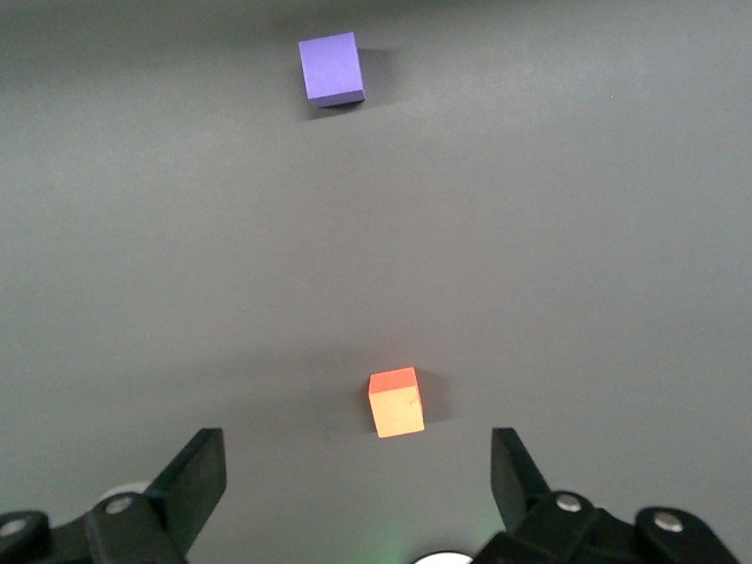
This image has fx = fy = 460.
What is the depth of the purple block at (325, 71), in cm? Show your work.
Real size ≈ 6.2 cm
Endpoints: (303, 75), (359, 66)
Size in the image = √((359 − 303)² + (75 − 66)²) = 57 px
Depth = focal length × real size ÷ size in the image = 460 × 6.2 ÷ 57 = 50.0 cm
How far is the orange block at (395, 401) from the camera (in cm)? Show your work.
Real size ≈ 8.1 cm
Endpoints: (390, 372), (401, 434)
Size in the image = √((401 − 390)² + (434 − 372)²) = 63 px
Depth = focal length × real size ÷ size in the image = 460 × 8.1 ÷ 63 = 59.1 cm
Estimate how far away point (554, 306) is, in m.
0.60
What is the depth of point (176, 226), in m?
0.59
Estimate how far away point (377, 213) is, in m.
0.58
